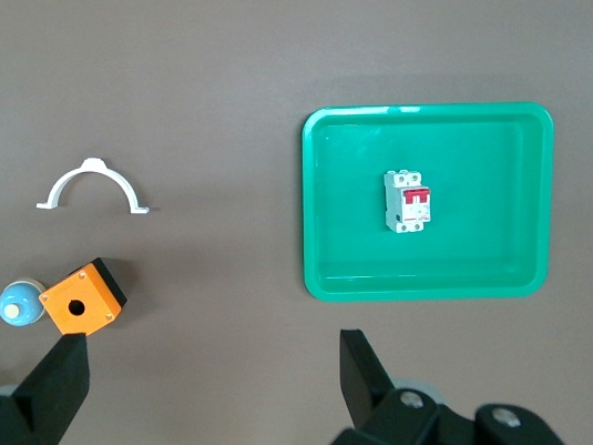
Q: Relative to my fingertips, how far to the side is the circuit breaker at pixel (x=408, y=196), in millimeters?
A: right by 220 millimetres
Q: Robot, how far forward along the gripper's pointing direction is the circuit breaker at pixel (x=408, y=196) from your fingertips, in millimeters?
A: 367 millimetres
